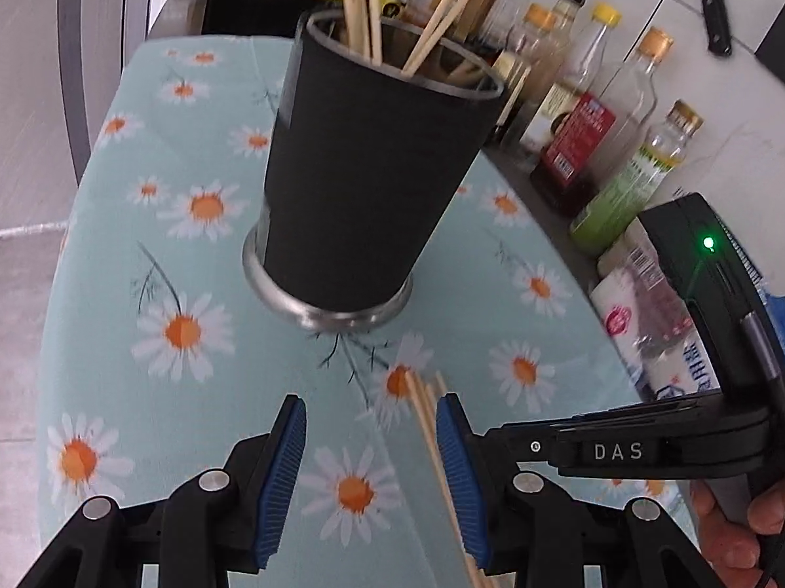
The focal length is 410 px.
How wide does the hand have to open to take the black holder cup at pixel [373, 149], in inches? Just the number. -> 4
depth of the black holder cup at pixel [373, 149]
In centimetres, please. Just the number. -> 16
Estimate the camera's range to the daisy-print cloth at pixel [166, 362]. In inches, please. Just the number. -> 8
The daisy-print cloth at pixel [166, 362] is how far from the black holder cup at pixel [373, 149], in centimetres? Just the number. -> 16
